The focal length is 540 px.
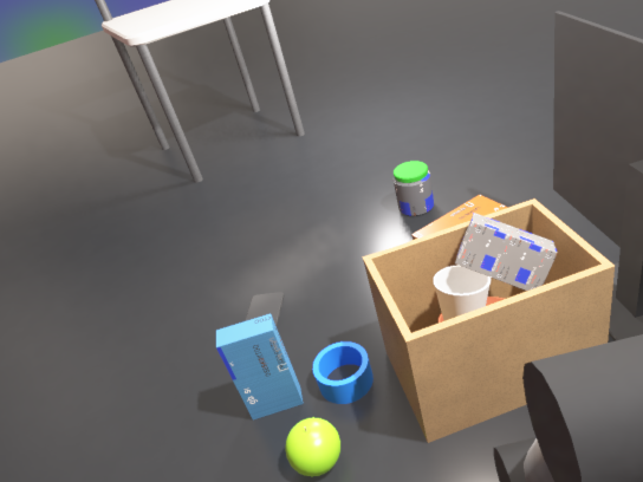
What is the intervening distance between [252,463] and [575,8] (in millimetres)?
2355

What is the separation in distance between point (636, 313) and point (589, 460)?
67.2cm

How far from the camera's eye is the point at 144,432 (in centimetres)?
95.8

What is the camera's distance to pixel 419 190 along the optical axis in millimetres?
1248

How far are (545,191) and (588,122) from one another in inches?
14.65

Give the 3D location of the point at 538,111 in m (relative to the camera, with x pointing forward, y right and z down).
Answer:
(1.590, 0.660, -0.393)

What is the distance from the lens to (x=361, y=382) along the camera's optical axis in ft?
2.898

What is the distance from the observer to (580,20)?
2.722 feet

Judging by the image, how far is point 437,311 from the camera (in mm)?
926

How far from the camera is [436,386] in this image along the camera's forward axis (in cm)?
73.7

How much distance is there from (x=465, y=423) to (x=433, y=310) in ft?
0.659

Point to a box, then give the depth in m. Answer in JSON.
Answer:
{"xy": [506, 253], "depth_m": 0.765}

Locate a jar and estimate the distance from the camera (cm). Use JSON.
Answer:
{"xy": [413, 188], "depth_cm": 124.4}

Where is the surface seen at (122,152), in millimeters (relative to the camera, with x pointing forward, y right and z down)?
(2112, -752, -334)

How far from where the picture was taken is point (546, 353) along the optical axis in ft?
2.477

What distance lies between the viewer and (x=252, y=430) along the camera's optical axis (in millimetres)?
903
